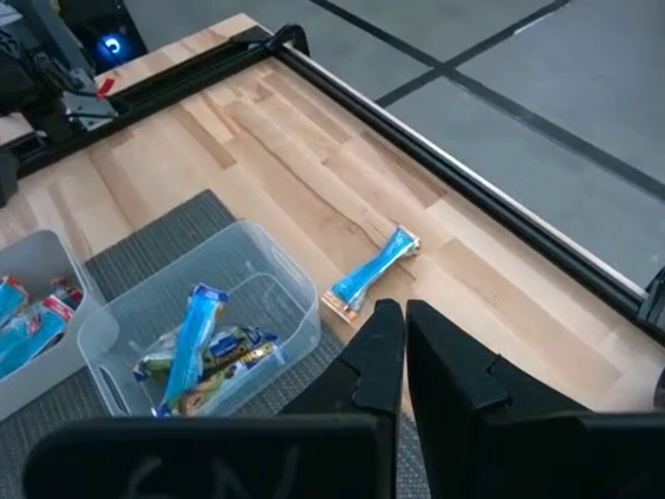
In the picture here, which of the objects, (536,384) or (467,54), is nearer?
(536,384)

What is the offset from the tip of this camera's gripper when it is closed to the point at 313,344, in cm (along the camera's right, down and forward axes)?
(-3.7, 7.9, 35.7)

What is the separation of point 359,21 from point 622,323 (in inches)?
99.36

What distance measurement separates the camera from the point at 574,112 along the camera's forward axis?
1.866 meters

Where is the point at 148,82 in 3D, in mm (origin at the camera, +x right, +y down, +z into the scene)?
(-310, -284, 790)

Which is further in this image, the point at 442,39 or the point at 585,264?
the point at 442,39

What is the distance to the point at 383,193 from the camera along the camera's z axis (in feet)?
1.925

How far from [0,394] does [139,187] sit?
1.010 feet

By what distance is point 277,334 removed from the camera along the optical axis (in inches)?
18.83

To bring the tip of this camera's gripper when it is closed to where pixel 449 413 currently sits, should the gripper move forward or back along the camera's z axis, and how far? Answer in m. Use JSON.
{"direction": "back", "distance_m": 0.037}

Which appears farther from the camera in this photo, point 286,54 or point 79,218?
point 286,54

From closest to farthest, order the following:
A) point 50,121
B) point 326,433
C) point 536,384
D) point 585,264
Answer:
point 326,433 → point 536,384 → point 585,264 → point 50,121

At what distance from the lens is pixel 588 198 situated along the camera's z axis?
5.190ft

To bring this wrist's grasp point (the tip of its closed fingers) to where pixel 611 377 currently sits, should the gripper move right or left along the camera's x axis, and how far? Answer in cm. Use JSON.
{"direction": "right", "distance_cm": 24.4}

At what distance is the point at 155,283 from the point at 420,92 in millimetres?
1892

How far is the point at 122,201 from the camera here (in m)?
0.646

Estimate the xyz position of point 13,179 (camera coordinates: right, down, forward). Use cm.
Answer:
(-26.0, -5.7, 38.8)

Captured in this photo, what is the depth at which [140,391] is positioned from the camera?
45.8 centimetres

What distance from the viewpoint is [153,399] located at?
1.491 ft

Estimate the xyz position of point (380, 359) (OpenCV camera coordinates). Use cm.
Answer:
(0.8, 1.8, 7.4)

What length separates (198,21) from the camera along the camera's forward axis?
2764 millimetres

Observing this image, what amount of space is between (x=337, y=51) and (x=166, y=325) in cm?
220.9

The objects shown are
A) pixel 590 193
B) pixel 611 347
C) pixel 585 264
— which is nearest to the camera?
pixel 611 347

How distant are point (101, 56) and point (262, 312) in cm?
187.7

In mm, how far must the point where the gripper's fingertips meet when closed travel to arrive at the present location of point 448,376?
37

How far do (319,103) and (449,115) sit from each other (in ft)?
4.586

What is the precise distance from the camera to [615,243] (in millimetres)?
1457
